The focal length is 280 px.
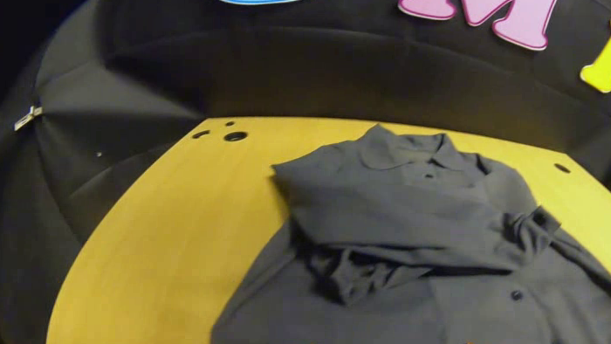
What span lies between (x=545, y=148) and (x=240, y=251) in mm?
869

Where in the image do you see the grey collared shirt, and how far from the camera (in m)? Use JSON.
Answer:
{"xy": [412, 291], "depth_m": 0.224}

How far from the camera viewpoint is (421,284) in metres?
0.23

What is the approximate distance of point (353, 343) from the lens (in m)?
0.18

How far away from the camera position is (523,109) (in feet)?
1.82

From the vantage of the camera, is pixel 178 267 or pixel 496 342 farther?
pixel 178 267

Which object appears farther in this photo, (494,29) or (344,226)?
(494,29)

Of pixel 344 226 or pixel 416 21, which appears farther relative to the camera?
pixel 416 21

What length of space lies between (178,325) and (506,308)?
319mm

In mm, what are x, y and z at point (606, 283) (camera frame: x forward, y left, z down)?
(153, -339, 131)

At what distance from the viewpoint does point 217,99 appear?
0.69m

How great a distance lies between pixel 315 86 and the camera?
0.64 m

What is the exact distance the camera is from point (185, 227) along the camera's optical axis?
344mm

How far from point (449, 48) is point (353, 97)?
0.841 feet

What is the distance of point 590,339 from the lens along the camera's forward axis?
4.33 inches

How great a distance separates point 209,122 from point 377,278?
65.9 centimetres

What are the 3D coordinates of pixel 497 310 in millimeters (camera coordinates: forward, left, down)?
(181, -171, 143)

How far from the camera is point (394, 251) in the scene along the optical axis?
0.752ft
